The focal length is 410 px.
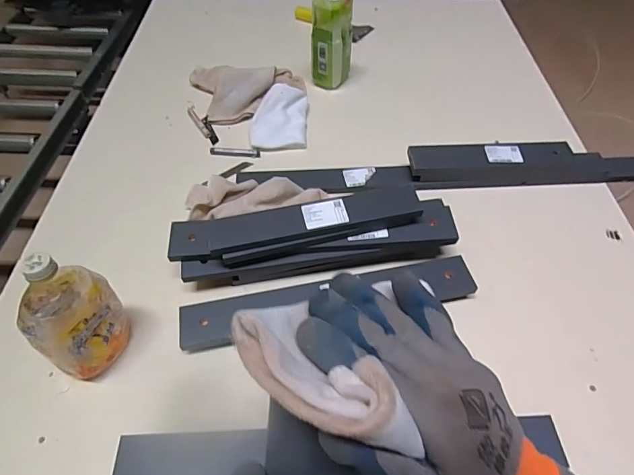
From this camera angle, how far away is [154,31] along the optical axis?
1.097 meters

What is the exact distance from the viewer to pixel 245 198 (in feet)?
2.273

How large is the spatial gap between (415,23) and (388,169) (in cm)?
60.5

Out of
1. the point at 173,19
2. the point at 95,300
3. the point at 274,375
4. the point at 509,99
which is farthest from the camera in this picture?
the point at 173,19

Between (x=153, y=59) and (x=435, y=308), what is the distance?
1.099 meters

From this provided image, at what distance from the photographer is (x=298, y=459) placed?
0.771 ft

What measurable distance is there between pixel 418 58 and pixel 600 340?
0.765 metres

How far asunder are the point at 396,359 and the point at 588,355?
485 millimetres

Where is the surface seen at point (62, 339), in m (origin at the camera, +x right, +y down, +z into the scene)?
(-0.287, 0.115, 0.461)

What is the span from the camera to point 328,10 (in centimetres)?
80.5

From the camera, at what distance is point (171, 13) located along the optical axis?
1130mm

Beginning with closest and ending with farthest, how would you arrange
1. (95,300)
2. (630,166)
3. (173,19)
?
(95,300), (630,166), (173,19)

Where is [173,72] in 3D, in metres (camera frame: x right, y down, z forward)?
(-0.390, -0.448, 1.105)

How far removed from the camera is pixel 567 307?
59.7 cm

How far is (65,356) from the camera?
0.478m

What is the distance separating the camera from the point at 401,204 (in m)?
0.589

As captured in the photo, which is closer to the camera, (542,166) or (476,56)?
(542,166)

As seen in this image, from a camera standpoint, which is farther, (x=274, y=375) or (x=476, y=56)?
(x=476, y=56)

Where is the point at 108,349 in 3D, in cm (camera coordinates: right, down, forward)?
(-27.1, 14.6, 52.9)

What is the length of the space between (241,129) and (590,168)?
67.4cm

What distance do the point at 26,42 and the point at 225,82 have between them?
186.0 centimetres

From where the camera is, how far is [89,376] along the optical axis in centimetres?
53.0

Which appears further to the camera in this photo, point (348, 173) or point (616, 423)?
point (348, 173)
